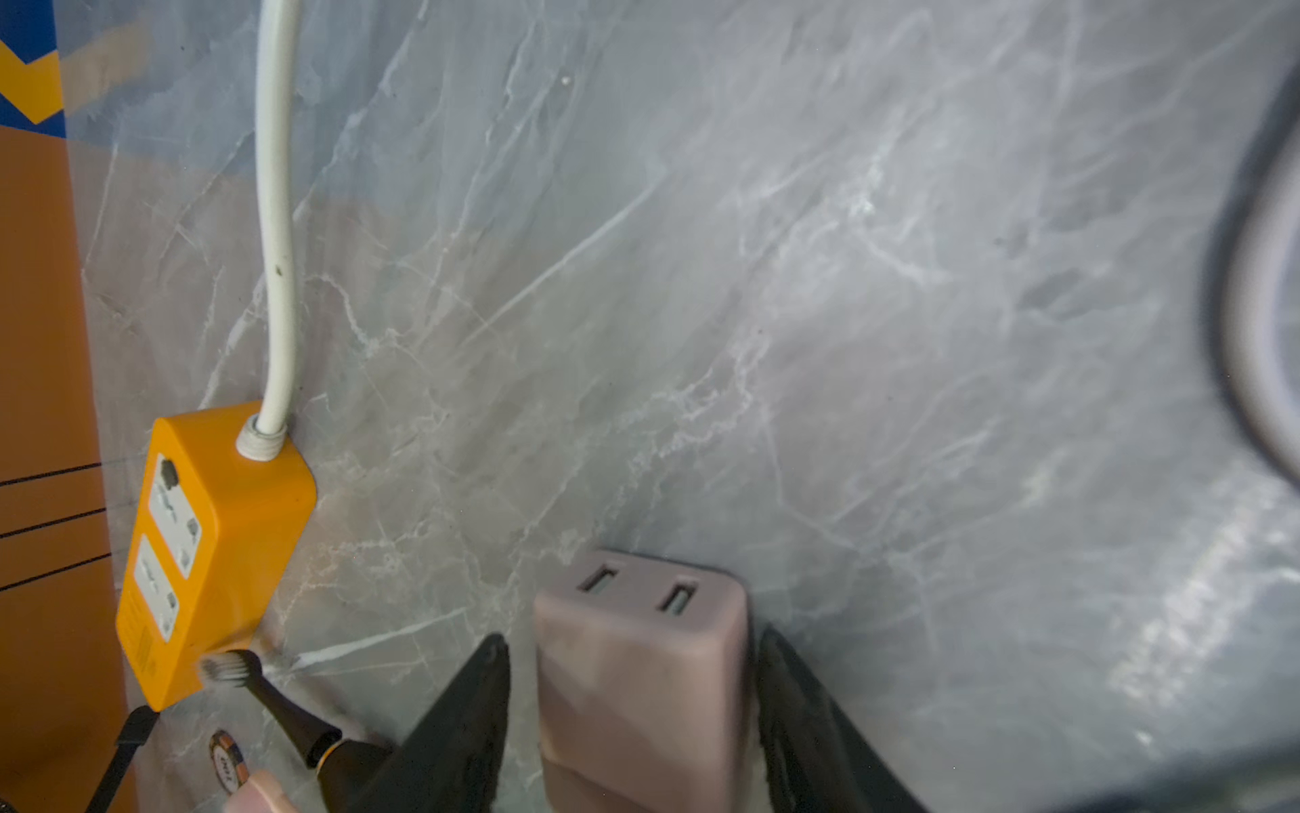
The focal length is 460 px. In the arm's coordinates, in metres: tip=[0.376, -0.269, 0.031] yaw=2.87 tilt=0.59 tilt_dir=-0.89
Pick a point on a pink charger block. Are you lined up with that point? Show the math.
Pink charger block: at (643, 624)
Going straight down, the gripper lands at: (636, 656)
Gap right in the picture ≈ 0.007 m
Gap up in the picture ≈ 0.015 m
Picture right, in the arm's axes = (cos(yaw), sin(yaw)) = (cos(2.87), sin(2.87)) = (-0.963, 0.268)
Picture up, in the arm's axes = (-sin(yaw), cos(yaw)) = (-0.268, -0.963)
Move = gap right * picture right + gap up * picture up = 0.007 * (-0.963, 0.268) + 0.015 * (-0.268, -0.963) = (-0.011, -0.013) m
New position = tip + move = (0.376, -0.269) + (-0.011, -0.013) = (0.365, -0.282) m
Length of the move = sqrt((-0.011)^2 + (-0.013)^2) = 0.017 m
Lined up (within 0.02 m)? 0.017 < 0.02, so yes
